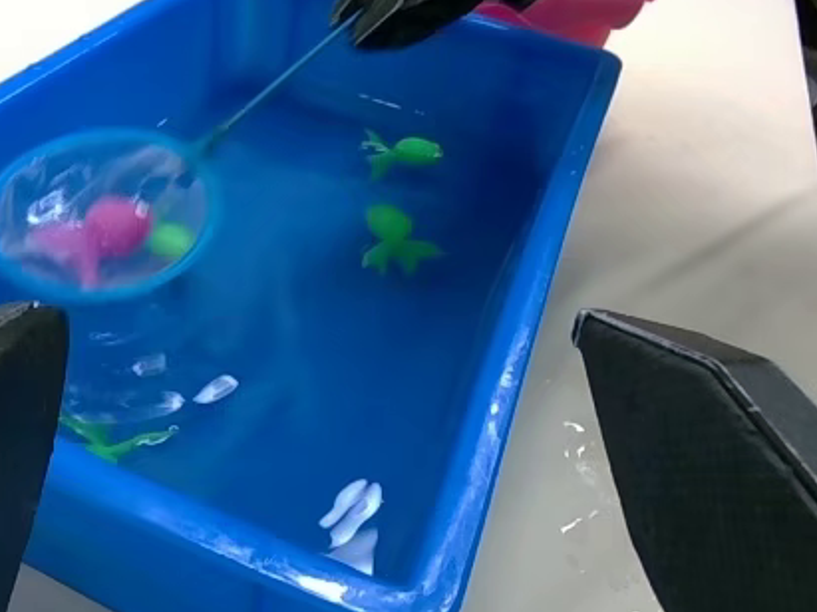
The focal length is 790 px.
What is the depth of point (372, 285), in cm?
30.0
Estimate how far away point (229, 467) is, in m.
0.232
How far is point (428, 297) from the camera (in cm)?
30.0
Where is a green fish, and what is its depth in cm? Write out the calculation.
Location: (416, 150)
Endpoints: (370, 155), (427, 139)
Size in the image = √((427 - 370)² + (155 - 139)²) = 59 px
Actual size ≈ 2.9 cm
Depth = focal length · actual size / size in the image = 790 · 2.9 / 59 = 38.8 cm
